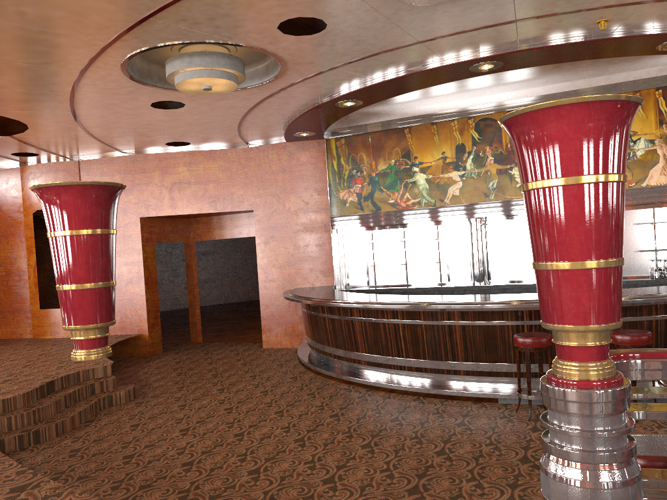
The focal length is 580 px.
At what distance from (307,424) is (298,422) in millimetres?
104

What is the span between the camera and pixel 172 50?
589cm

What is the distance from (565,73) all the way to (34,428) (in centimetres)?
758

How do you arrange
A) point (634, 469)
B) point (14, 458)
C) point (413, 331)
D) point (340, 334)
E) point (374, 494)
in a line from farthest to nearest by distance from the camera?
point (340, 334), point (413, 331), point (14, 458), point (374, 494), point (634, 469)

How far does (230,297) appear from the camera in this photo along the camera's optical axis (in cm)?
2110

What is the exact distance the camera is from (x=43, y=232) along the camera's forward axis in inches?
652

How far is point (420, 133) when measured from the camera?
30.1 ft

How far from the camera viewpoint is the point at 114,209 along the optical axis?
8.32 ft

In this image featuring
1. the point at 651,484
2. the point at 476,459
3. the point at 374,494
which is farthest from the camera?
the point at 476,459

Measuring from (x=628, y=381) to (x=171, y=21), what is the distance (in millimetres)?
4371

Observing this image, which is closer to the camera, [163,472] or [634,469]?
[634,469]

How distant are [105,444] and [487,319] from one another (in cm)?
391

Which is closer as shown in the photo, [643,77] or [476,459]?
[476,459]

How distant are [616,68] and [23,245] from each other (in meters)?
10.2

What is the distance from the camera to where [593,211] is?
60.4 inches

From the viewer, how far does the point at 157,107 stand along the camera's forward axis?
27.4 ft

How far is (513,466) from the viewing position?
422 cm

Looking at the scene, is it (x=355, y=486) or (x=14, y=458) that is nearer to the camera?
(x=355, y=486)

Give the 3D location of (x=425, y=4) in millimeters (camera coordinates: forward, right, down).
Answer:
(4528, 717, -1985)

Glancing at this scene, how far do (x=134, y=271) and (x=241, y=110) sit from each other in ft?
13.2

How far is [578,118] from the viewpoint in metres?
1.50

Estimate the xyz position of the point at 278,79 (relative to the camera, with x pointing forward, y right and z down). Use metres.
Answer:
(6.47, -0.62, -2.00)

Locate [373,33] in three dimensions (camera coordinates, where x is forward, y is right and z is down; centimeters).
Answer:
(525, 36, -204)
